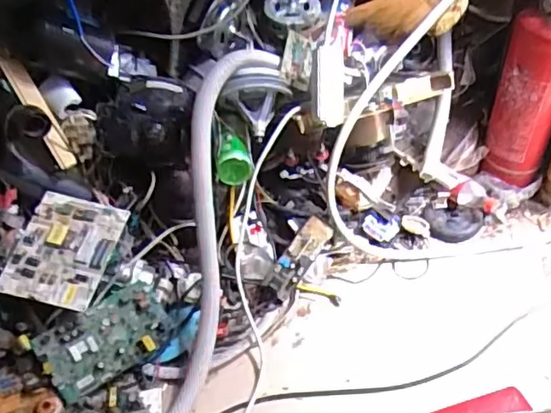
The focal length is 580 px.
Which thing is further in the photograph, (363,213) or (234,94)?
(363,213)

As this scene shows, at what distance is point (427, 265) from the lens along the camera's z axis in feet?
4.01

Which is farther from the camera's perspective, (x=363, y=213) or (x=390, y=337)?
(x=363, y=213)

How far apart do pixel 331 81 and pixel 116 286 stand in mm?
547

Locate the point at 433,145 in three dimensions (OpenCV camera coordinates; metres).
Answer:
(0.333, -0.129, 1.194)

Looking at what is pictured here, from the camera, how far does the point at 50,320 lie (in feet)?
3.34

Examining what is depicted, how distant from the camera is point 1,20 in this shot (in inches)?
39.49

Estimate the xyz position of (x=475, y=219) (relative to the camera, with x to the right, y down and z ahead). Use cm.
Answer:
(45.0, 2.8, 125.7)

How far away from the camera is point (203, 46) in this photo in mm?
1139

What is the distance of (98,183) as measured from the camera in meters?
1.18

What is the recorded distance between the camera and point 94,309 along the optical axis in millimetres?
1034

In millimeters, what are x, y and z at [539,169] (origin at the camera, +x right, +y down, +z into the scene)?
(613, -88, 1287)

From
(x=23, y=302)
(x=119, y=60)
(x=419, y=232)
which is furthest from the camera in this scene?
(x=419, y=232)

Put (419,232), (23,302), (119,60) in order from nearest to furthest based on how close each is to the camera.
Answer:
1. (23,302)
2. (119,60)
3. (419,232)

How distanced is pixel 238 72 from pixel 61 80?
312mm

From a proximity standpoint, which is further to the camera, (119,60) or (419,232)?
(419,232)

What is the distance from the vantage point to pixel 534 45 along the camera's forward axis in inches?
44.26

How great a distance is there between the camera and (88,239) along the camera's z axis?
104.0 cm

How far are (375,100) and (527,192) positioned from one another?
1.557 ft

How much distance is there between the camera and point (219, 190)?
3.752 feet

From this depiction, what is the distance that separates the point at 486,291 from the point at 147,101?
2.513 feet

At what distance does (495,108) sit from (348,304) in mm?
550

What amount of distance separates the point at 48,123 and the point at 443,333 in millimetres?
812
